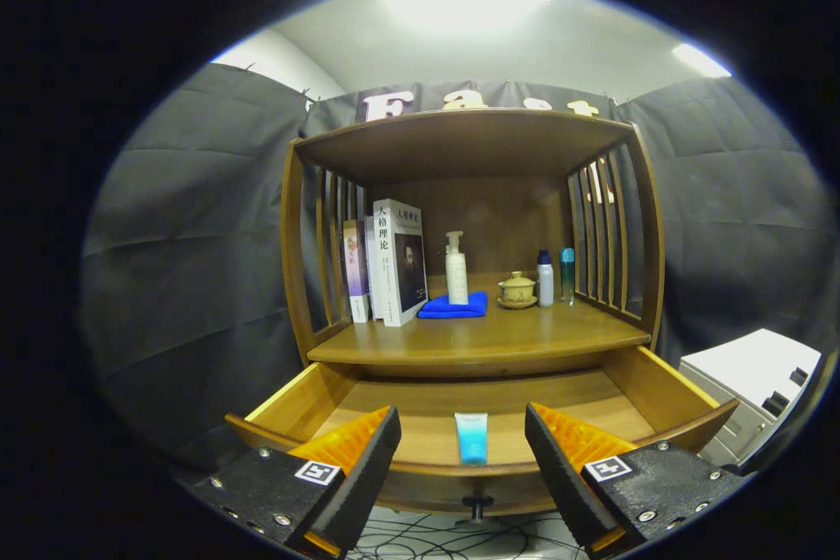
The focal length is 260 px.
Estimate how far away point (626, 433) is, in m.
0.251
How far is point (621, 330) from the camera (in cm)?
35.5
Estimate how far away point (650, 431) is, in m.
0.235
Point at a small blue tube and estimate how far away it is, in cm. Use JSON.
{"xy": [470, 422], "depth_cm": 32.7}
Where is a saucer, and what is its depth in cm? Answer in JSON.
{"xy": [527, 302], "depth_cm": 54.2}
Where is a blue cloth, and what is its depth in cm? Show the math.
Position in the image: (438, 309)
Endpoints: (421, 309), (486, 303)
Size in the image = √((486 − 421)² + (309 − 303)²) = 65 px
Physical size ≈ 13.6 cm
Distance from the camera = focal length × physical size / size in the image = 260 × 13.6 / 65 = 54.4 cm
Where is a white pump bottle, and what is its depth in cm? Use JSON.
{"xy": [456, 258], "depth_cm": 55.1}
